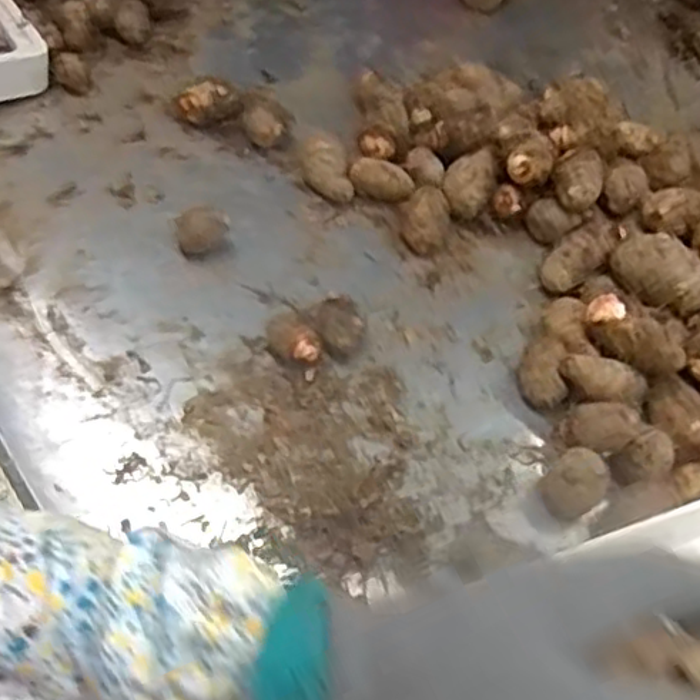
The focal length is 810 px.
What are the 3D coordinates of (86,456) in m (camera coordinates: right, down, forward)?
(-0.201, 0.081, 0.599)

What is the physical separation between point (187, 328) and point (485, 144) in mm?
325

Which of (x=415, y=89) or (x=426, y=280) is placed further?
(x=415, y=89)

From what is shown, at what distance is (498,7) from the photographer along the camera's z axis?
98.4 centimetres

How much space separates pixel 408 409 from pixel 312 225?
208mm

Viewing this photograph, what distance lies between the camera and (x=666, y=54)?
95.6 centimetres

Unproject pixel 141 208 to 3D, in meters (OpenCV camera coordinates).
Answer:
(-0.197, -0.133, 0.757)

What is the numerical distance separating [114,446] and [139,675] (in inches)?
13.55

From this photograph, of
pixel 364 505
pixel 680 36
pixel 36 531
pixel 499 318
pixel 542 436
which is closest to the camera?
pixel 36 531

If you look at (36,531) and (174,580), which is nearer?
(174,580)

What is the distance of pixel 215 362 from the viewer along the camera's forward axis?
2.163ft

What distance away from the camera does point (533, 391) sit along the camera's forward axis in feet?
2.125

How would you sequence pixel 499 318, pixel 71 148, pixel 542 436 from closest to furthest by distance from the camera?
pixel 542 436 → pixel 499 318 → pixel 71 148

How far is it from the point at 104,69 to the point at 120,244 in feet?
0.870

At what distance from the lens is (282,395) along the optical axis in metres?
0.645

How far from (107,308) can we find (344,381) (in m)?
0.211

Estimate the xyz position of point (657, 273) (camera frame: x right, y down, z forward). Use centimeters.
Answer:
(23.8, -5.9, 66.4)

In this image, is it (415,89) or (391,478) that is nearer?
(391,478)

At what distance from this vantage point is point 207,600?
0.291 m

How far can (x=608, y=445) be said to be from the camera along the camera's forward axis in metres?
0.613

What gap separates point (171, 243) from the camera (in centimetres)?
73.2

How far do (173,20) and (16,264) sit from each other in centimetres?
38.3

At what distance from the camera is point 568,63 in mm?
963
